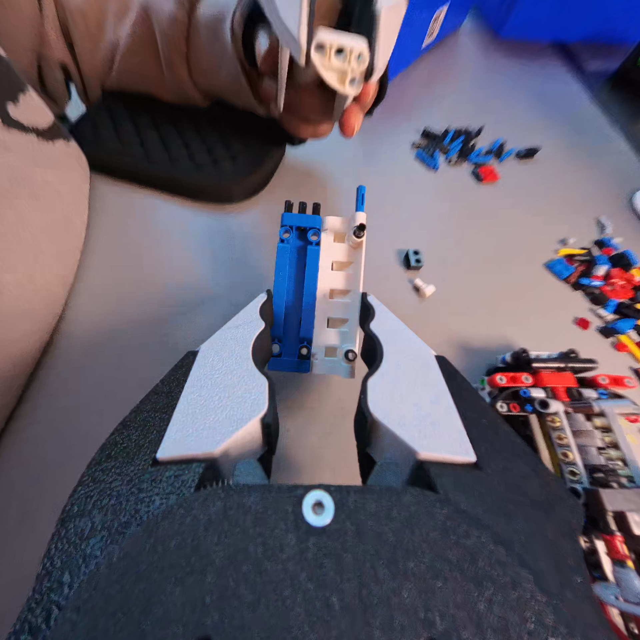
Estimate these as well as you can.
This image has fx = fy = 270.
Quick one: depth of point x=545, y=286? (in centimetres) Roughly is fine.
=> Approximately 22 centimetres.
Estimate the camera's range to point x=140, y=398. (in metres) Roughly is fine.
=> Approximately 0.17 metres.
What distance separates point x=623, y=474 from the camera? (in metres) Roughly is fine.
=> Approximately 0.13 metres.
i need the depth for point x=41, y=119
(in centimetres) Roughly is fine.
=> Approximately 19 centimetres.
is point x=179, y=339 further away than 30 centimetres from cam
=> No.
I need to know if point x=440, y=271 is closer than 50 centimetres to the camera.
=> Yes.
